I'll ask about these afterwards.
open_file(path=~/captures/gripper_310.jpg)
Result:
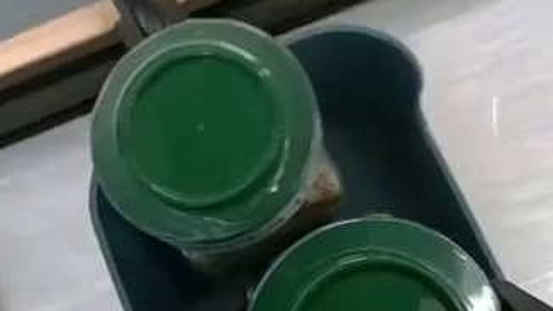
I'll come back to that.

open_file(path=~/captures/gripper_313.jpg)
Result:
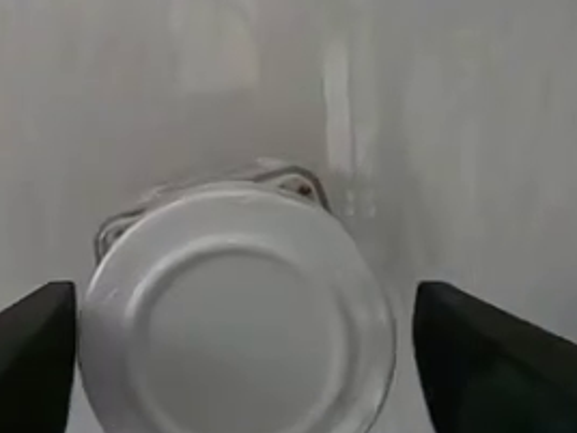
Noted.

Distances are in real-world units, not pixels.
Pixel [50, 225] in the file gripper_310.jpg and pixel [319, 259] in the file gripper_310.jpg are 169 millimeters apart.
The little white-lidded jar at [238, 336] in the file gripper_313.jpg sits 99 millimeters from the camera.
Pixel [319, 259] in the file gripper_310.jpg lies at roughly 86 millimeters from the camera.
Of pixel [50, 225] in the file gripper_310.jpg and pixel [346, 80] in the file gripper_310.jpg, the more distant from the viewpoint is pixel [50, 225] in the file gripper_310.jpg.
